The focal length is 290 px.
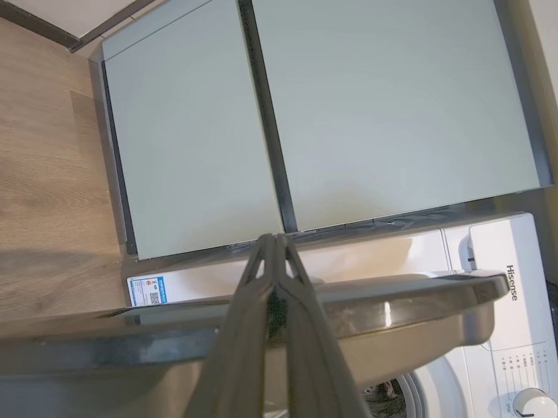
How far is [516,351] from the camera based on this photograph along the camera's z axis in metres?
0.38

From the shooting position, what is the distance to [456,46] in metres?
0.40

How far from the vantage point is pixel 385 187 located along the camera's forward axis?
1.514 ft

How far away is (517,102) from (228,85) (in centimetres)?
46.3

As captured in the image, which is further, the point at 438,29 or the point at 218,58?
the point at 218,58

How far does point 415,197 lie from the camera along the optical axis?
44.2 cm

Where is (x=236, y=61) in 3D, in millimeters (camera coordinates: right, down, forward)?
(-80, -278, 530)

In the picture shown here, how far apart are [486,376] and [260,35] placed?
0.65 m

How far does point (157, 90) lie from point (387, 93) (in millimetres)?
460

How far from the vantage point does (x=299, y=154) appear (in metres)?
0.51

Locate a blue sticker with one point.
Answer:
(145, 290)

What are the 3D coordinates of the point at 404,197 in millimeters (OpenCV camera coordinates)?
(196, -17, 448)

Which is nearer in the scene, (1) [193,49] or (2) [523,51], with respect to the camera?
(2) [523,51]

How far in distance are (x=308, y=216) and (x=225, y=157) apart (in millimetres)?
195

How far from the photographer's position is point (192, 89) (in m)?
0.56

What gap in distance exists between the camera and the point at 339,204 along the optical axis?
49.1 centimetres

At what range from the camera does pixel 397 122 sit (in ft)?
1.46
